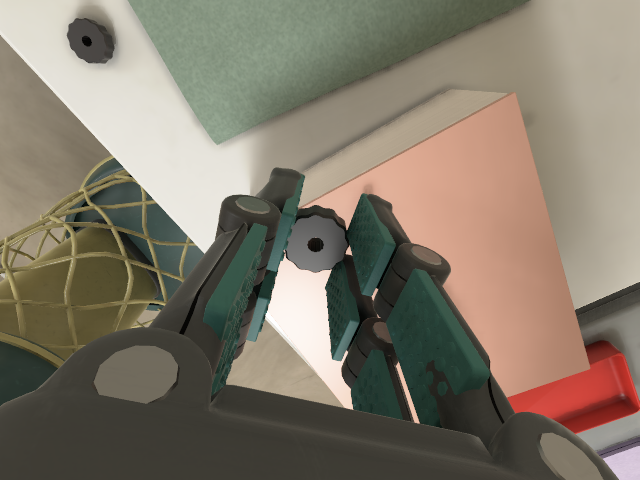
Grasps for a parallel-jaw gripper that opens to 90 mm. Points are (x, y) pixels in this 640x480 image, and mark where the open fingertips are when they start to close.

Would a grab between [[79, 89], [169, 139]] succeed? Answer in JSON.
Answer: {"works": false, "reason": "misses"}

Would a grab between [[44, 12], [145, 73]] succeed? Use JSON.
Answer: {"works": true}

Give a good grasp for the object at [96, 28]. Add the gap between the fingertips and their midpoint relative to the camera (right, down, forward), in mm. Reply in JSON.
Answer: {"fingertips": [[91, 2], [102, 80]], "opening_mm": 51, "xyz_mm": [-168, -148, 245]}

